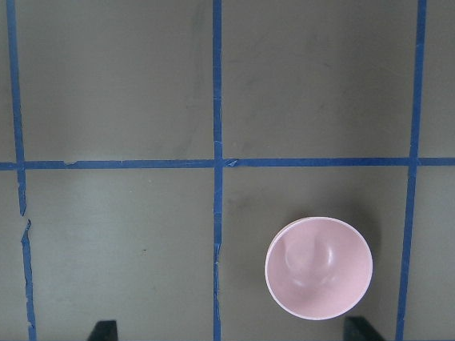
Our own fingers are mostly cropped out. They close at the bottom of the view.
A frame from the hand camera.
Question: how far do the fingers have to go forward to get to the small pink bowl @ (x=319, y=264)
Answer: 12.0 inches

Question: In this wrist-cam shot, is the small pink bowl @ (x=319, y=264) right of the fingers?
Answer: yes

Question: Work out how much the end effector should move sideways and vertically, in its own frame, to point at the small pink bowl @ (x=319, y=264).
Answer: 5.3 inches right, 2.5 inches down

